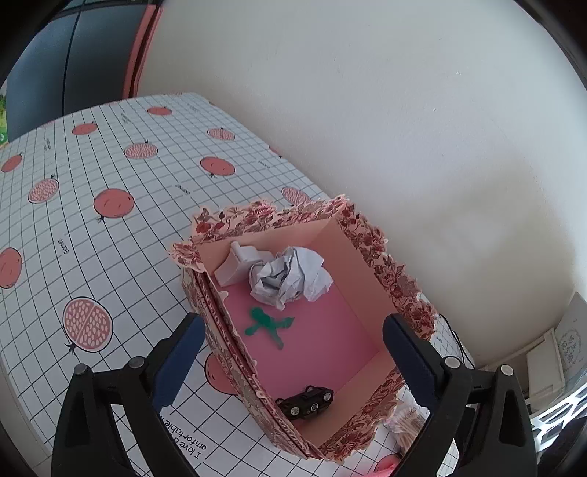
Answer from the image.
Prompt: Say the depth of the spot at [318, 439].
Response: 15.9cm

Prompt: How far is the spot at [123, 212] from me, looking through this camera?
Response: 25.5cm

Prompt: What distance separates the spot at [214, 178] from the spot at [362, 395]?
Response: 41.3cm

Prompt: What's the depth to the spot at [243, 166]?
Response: 44.5cm

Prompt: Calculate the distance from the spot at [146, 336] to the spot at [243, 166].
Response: 37.5cm

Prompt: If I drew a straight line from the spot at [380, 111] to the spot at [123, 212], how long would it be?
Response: 54.3cm

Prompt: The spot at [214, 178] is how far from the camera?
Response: 38.4cm

